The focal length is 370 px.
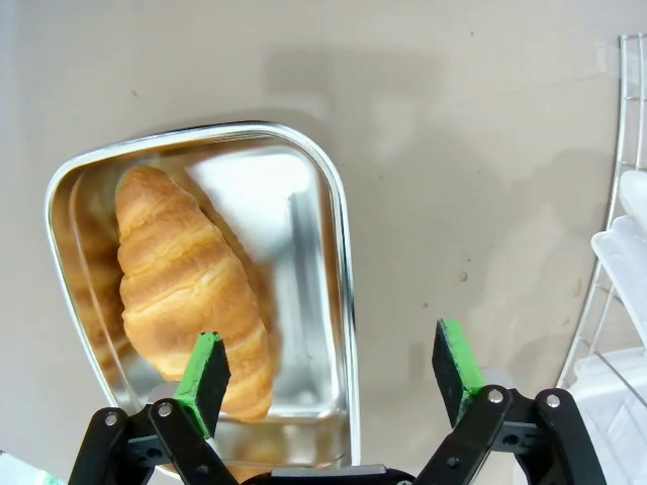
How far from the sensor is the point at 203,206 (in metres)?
0.177

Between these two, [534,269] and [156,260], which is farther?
[534,269]

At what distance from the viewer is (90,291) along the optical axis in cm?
15.0

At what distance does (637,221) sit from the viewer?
9.3cm

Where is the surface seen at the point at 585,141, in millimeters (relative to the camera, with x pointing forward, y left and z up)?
(154, -139, 58)

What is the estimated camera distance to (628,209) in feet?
0.337

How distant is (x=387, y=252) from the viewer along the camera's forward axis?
0.182 metres

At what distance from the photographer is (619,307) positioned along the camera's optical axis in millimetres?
186

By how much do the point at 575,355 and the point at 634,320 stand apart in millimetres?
156

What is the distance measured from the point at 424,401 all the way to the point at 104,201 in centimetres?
21.8

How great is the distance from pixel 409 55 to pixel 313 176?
0.073m

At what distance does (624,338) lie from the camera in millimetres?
194

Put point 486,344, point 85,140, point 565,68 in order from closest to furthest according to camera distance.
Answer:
1. point 565,68
2. point 85,140
3. point 486,344

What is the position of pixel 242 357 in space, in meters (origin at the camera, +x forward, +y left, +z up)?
(0.165, 0.038, -0.049)

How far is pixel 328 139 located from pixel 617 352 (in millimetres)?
226

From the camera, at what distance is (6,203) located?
7.11 inches

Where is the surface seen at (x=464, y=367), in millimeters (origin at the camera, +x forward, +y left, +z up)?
(103, -43, -35)

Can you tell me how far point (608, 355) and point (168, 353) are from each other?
255mm

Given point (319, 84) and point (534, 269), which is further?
point (534, 269)

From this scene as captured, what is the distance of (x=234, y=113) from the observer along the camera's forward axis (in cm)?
16.1

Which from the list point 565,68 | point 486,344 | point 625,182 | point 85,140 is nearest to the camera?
point 625,182

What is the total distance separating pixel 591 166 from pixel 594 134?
17 mm

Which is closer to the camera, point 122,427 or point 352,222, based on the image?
point 122,427
